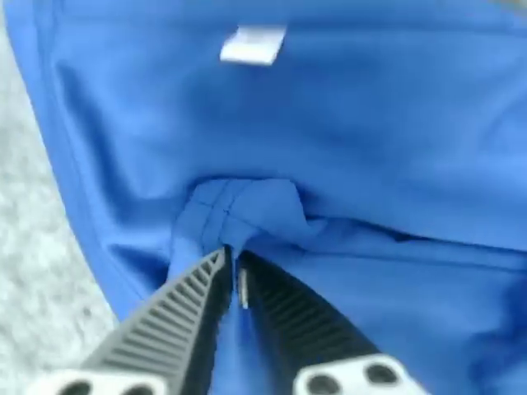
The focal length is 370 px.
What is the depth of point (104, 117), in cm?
11.6
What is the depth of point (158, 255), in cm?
13.3
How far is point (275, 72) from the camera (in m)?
0.112
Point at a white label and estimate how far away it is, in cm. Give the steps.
Pixel: (254, 43)
Opposite edges: (222, 45), (282, 45)
Span in pixels = 282 - 222 = 60 px
True span: about 1.7 cm
Distance from the camera = focal length * true span / span in pixels = 370 * 1.7 / 60 = 10.5 cm
